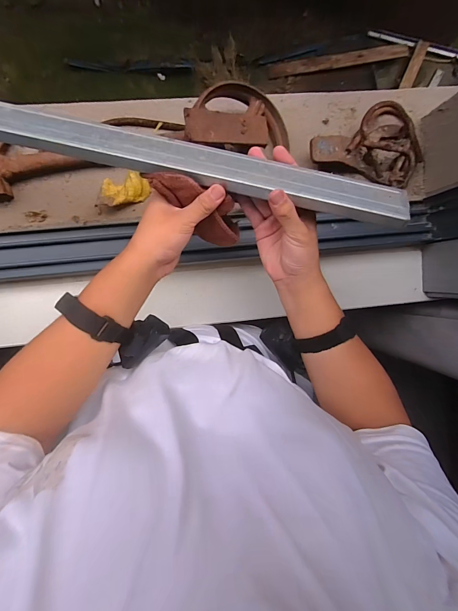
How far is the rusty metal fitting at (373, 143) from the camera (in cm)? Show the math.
Edges: (309, 149), (421, 149)
Actual size ≈ 20.1 cm
Size in the image = 421 - 309 = 112 px
Focal length ≈ 310 px
Depth = focal length · actual size / size in the image = 310 · 20.1 / 112 = 55.6 cm
